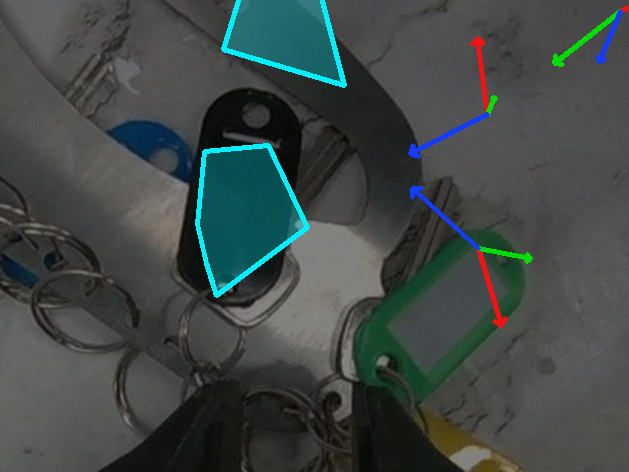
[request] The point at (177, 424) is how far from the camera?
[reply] Approx. 12.0 cm
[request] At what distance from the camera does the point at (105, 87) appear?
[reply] Approx. 17.8 cm
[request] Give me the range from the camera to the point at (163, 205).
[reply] Approx. 17.0 cm
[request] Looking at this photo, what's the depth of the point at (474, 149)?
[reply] Approx. 18.6 cm
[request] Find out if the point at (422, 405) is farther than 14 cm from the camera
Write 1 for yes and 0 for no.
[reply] 1
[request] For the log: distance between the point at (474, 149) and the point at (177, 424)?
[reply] Approx. 10.1 cm
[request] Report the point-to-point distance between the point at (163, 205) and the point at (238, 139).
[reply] Approx. 2.1 cm
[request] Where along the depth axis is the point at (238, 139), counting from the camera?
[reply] Approx. 17.2 cm
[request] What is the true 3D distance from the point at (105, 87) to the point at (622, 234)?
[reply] Approx. 12.5 cm
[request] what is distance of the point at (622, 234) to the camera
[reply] Approx. 18.9 cm
